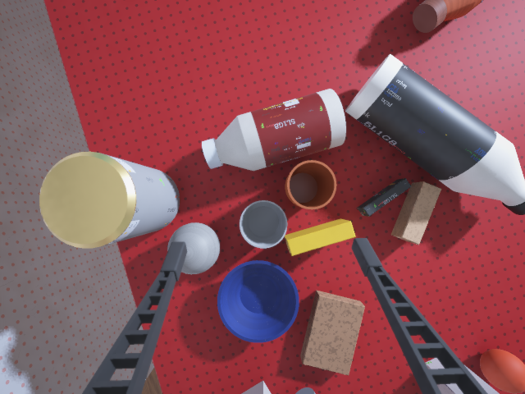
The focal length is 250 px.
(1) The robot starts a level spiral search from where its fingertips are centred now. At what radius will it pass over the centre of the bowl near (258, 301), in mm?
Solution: about 79 millimetres
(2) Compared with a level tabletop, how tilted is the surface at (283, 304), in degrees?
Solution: about 42 degrees
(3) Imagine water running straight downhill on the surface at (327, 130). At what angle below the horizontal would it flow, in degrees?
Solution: about 32 degrees
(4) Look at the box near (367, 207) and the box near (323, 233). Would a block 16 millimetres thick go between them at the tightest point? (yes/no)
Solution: yes
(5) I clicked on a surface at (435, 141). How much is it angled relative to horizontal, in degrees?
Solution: about 39 degrees
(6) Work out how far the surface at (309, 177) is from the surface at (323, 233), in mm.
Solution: about 70 millimetres
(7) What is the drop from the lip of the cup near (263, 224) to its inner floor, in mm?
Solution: about 34 millimetres
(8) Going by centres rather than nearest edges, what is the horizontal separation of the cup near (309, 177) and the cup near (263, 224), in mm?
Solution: about 60 millimetres
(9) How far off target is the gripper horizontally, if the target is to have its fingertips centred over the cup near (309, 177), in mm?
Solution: about 61 millimetres
